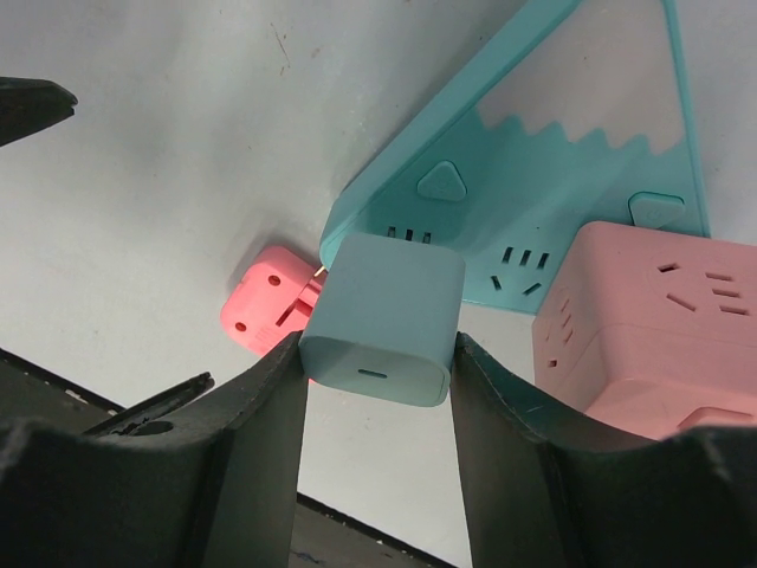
### Which side of the pale teal charger plug is the midpoint between the pale teal charger plug and the pink cube socket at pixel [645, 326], left or right?
Right

### Suppose wrapping paper unrolled sideways across the frame reached the pale teal charger plug first and the pink cube socket second. Which edge, right or left, did it start at?
Left

